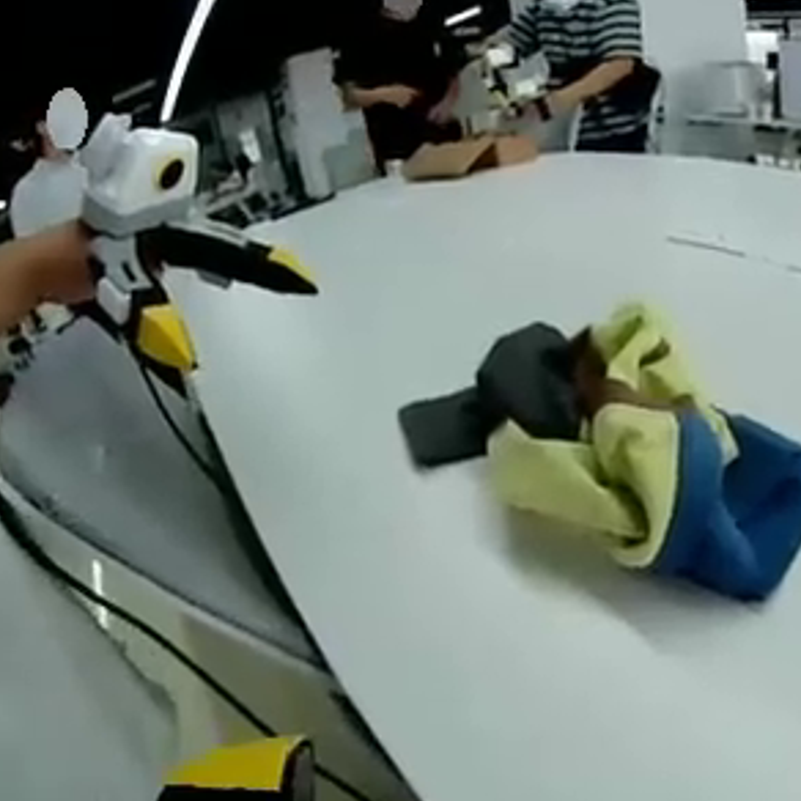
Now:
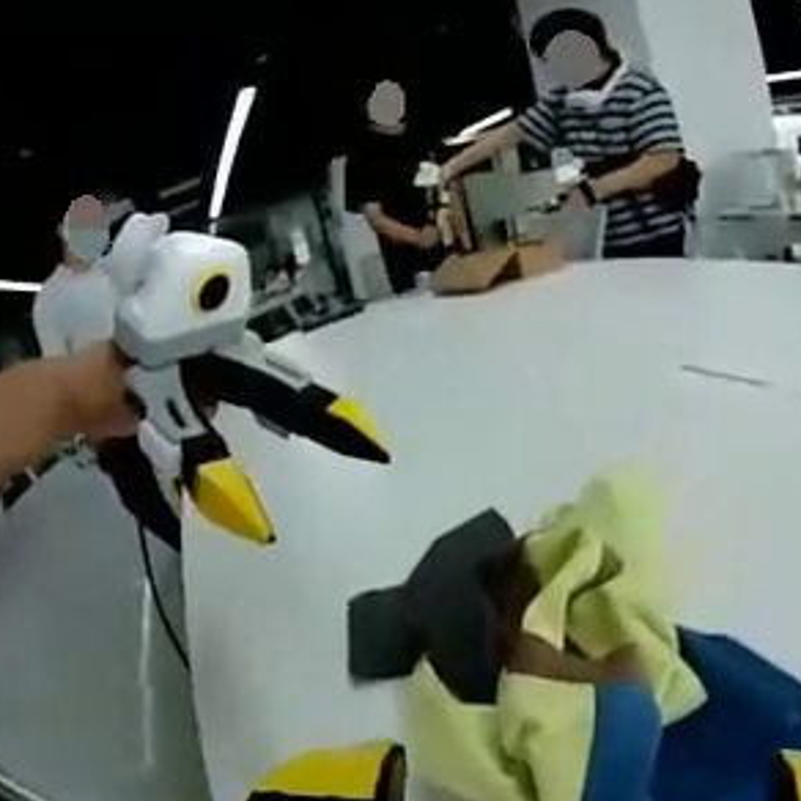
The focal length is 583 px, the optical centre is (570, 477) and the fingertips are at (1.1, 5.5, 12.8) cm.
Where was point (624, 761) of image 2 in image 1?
[703, 473]
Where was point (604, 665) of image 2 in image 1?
[674, 406]
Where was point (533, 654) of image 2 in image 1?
[618, 393]
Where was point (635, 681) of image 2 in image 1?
[699, 419]
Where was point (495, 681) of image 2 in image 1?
[578, 426]
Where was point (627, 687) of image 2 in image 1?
[696, 420]
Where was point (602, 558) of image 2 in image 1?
[659, 337]
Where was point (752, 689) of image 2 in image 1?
[772, 448]
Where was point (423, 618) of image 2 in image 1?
[499, 391]
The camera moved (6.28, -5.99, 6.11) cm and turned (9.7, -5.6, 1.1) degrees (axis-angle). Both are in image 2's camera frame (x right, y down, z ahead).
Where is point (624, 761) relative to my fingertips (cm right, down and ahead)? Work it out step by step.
Same point in image 1: (703, 473)
Lens distortion: too large to triangulate
Depth ≈ 17.9 cm
Right of the camera ≈ 1.8 cm
Down from the camera ≈ 9.5 cm
From the fingertips = (right, down, depth) - fingertips = (1.8, 9.5, 17.9) - (1.1, 5.5, 12.8) = (0.7, 4.0, 5.1) cm
If I closed now, would that point be between the fingertips? no
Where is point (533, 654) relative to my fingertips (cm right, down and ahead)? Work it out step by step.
Same point in image 1: (618, 393)
Lens distortion: small
Without the rotation = (618, 393) rotated by (-9.7, 5.6, -1.1) degrees = (675, 490)
Disparity in y = 490 - 654 = -164 px
Pixels from centre = 490 - 477 = 13 px
Depth = (focal length · move down - pixels from centre · move ahead) / disparity = (583 · (-5.99) - 13 · 6.11) / (-164) = (-3492.17 - 79.43) / (-164) = -3571.6 / (-164) = 21.8 cm
Right of the camera ≈ -1.4 cm
Down from the camera ≈ 6.8 cm
From the fingertips = (right, down, depth) - fingertips = (-1.4, 6.8, 21.8) - (1.1, 5.5, 12.8) = (-2.5, 1.3, 9.0) cm
If I closed now, would that point be between the fingertips? no
